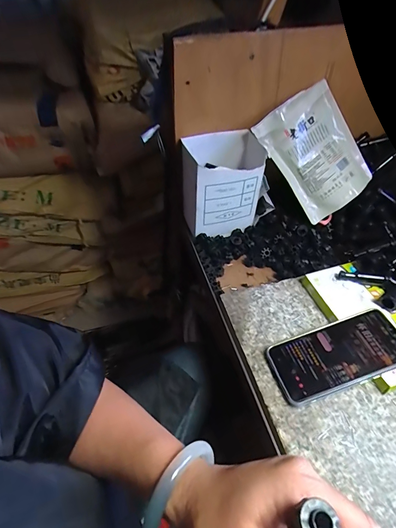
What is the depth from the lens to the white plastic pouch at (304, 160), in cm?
51.8
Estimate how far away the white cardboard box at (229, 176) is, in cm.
53.2
